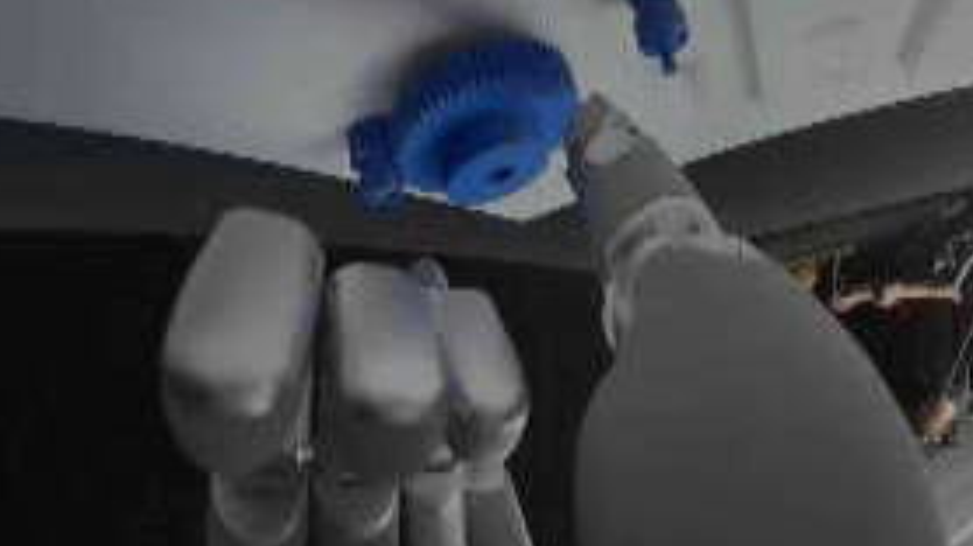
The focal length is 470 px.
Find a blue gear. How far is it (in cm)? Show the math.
Location: (481, 124)
Edges: (443, 66), (488, 202)
Size in the image = sqrt((488 - 443)^2 + (202 - 66)^2) = 143 px
True size ≈ 4.1 cm
Distance from the camera = focal length * true size / size in the image = 470 * 4.1 / 143 = 13.5 cm
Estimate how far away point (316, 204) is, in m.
0.227
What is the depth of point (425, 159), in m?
0.143
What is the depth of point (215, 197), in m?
0.185
